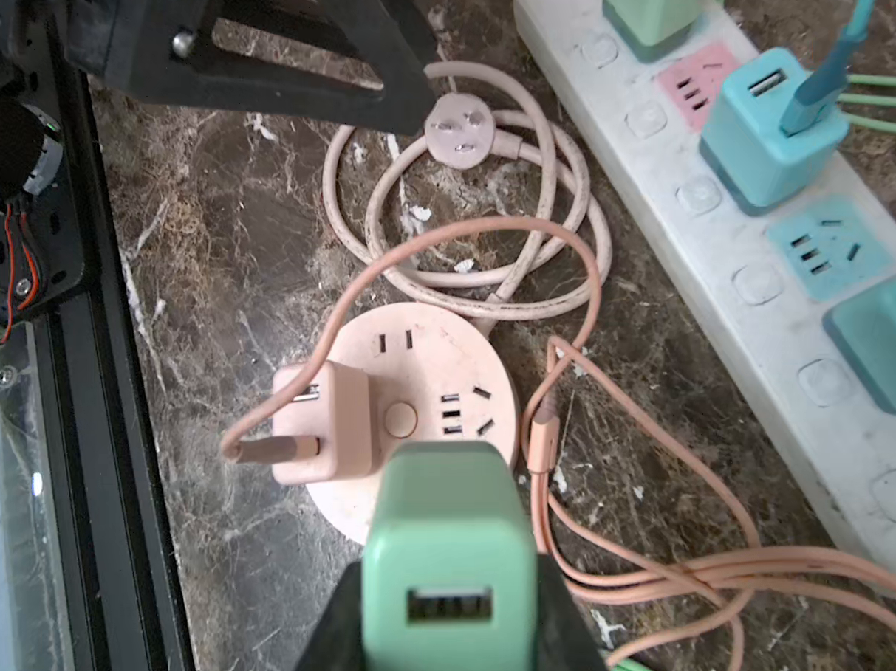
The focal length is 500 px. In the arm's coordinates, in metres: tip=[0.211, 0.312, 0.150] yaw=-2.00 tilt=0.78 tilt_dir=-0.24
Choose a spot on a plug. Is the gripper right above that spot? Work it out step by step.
Plug: pixel (769, 162)
Where the gripper would land: (445, 585)
Offset right in the image ≈ 0.103 m
Offset up in the image ≈ 0.114 m
Image right, in the arm's axes = (cos(yaw), sin(yaw)) = (cos(-2.00), sin(-2.00)) = (-0.416, -0.909)
Image up, in the arm's axes = (-sin(yaw), cos(yaw)) = (0.909, -0.416)
Move = offset right × image right + offset up × image up = 0.103 × (-0.416, -0.909) + 0.114 × (0.909, -0.416) = (0.061, -0.141) m
Goal = tip + move = (0.211, 0.312) + (0.061, -0.141) = (0.272, 0.171) m
Distance to move = √(0.061² + (-0.141)²) = 0.154 m
Lined up (within 0.02 m)? 0.154 ≥ 0.02, so no
